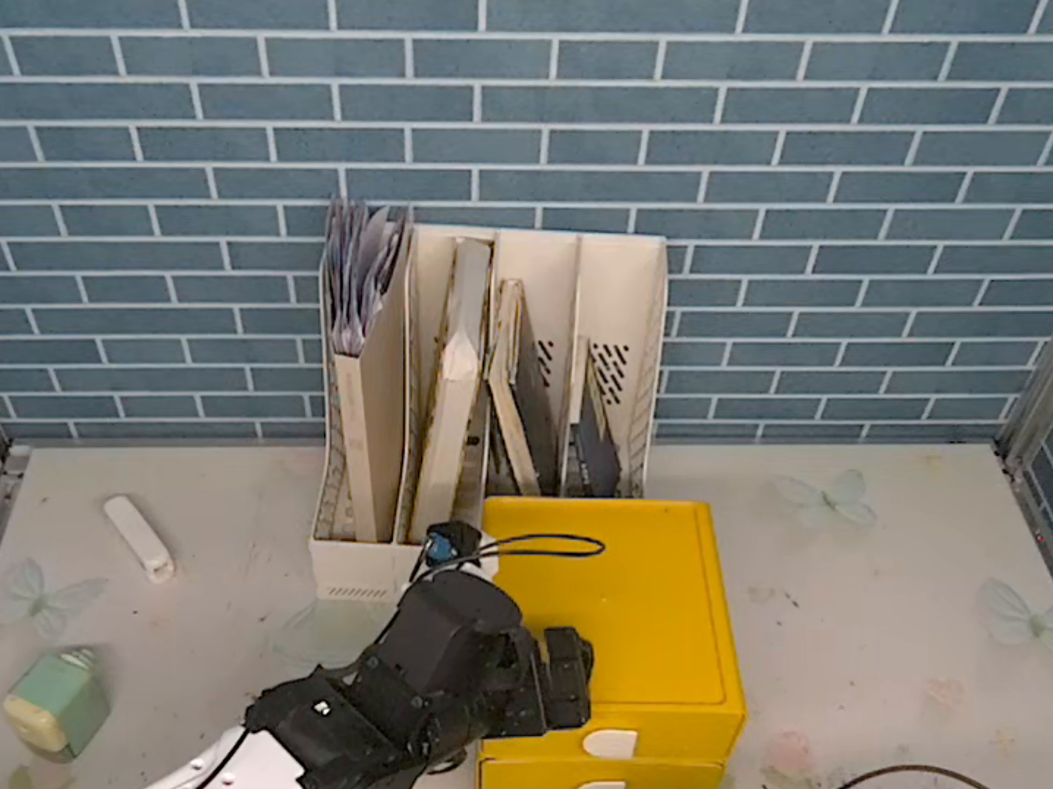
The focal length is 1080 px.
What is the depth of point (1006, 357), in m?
1.182
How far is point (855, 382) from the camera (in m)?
1.210
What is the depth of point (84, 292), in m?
1.117
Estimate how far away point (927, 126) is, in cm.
98.4
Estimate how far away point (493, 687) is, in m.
0.701
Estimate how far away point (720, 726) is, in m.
0.768
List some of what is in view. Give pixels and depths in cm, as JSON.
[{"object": "white rectangular small device", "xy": [156, 562], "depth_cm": 109.5}]
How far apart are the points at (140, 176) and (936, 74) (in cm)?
72.3
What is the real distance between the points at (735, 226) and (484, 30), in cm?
31.3
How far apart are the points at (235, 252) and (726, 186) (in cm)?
48.3
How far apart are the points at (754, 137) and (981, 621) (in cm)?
52.9
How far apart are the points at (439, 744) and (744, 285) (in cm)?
68.6
